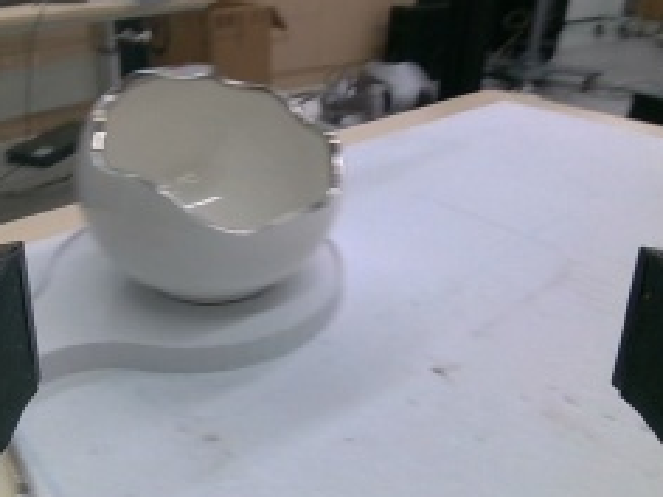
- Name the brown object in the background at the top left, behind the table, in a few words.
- A cardboard box
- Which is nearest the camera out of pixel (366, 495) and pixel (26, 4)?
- Pixel (366, 495).
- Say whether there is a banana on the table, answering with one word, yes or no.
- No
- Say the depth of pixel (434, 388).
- 29.3 centimeters.
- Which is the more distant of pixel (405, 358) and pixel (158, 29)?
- Pixel (158, 29).
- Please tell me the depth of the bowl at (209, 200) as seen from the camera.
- 35.1 centimeters.
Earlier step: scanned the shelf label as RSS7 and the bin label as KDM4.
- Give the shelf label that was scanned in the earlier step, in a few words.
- RSS7
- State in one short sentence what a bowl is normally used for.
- A bowl is normally used for holding food or other small items.
